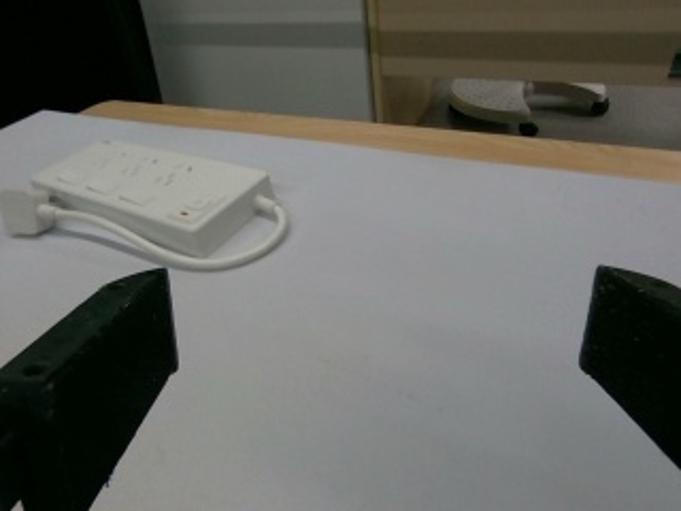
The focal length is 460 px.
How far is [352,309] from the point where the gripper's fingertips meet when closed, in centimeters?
15.8

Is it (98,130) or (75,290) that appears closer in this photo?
(75,290)

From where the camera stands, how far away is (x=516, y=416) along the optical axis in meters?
0.206

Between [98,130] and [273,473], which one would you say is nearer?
[273,473]

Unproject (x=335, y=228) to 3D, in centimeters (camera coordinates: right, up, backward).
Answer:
(-0.4, 1.9, -33.5)

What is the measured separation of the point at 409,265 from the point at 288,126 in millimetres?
310

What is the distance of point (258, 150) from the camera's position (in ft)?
1.473

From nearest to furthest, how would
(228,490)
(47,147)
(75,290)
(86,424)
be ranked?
(86,424) < (228,490) < (75,290) < (47,147)

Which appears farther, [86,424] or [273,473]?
[273,473]

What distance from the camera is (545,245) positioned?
295mm

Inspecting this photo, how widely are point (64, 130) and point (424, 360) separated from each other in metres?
0.534

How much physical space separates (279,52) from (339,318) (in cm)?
143.4

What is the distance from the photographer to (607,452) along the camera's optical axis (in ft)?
0.621

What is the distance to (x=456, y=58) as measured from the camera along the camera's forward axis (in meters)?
1.304

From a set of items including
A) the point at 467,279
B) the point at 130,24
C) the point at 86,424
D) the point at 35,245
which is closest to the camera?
the point at 86,424

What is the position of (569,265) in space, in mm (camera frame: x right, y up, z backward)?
(138, -6, -279)

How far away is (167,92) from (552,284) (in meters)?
1.835

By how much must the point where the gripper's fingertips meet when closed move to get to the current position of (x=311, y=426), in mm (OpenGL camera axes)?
(-21, -71, -101)

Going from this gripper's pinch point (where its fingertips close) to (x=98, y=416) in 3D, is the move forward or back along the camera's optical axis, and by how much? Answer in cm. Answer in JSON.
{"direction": "back", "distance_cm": 4.5}

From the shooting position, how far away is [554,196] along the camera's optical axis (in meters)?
0.335

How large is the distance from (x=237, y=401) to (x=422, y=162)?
0.256m

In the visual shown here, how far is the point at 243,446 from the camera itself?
8.23 inches

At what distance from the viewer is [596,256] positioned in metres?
0.282

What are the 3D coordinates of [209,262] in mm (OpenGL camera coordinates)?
(-88, -5, -308)

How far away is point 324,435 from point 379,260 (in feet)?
0.411

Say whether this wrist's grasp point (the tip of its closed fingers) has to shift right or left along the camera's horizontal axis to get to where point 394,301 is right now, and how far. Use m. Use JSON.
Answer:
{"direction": "right", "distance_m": 0.024}

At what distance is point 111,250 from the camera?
13.59 inches
